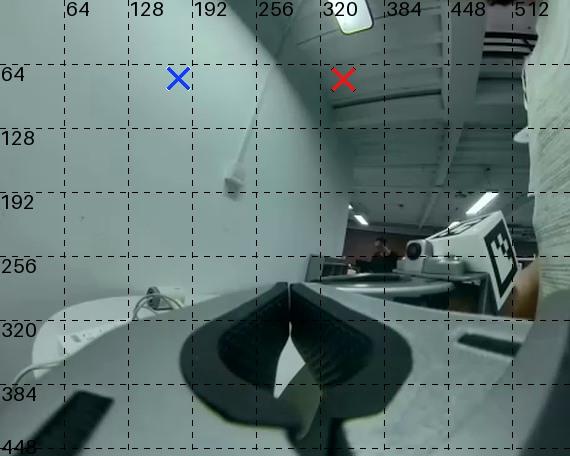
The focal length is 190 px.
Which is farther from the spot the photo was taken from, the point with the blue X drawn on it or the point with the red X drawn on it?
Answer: My answer is the point with the red X drawn on it.
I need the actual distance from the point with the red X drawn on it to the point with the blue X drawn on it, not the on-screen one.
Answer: Roughly 158.8 centimeters.
